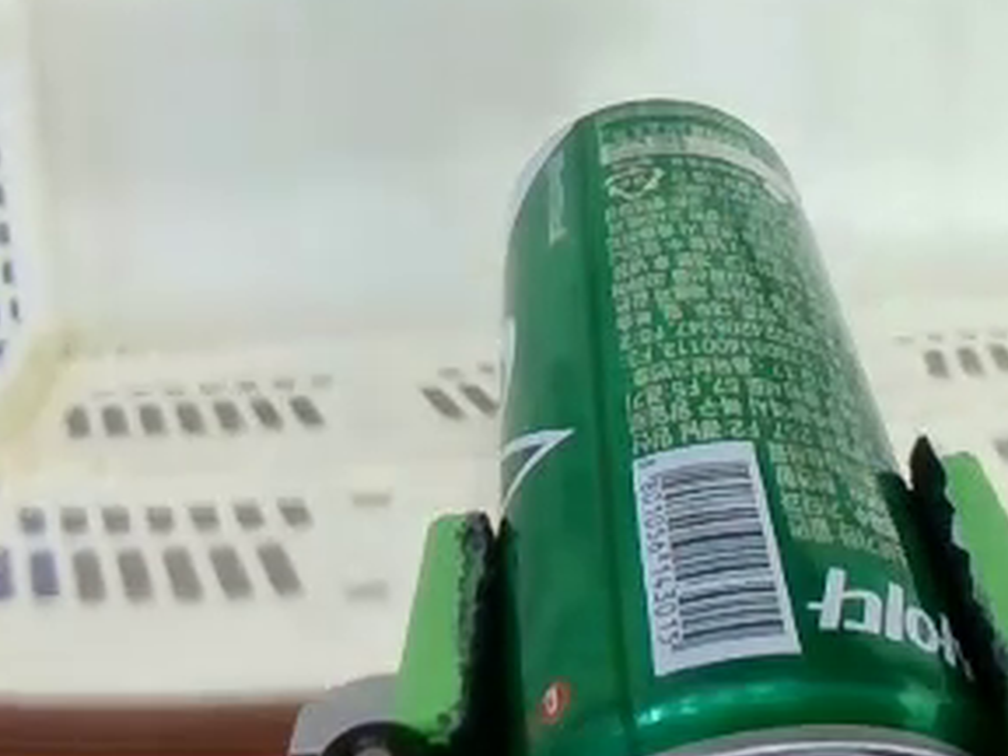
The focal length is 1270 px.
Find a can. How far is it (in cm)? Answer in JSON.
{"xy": [754, 729], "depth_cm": 9.9}
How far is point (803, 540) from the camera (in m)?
0.118
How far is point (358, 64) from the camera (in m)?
0.387
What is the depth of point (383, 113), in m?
0.392
